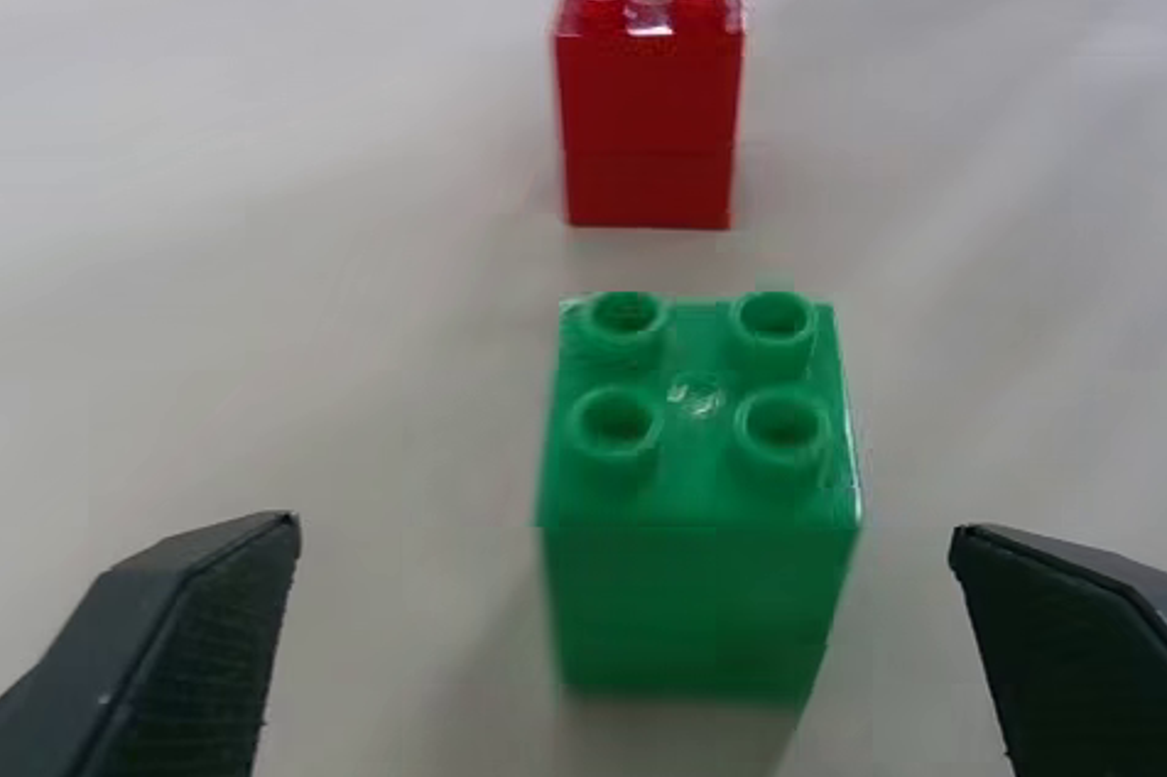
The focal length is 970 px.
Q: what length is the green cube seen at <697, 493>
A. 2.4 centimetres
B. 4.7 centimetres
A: B
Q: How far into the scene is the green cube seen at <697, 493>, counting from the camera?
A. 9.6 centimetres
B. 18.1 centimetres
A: A
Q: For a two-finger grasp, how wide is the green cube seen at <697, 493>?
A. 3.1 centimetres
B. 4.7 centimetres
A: A
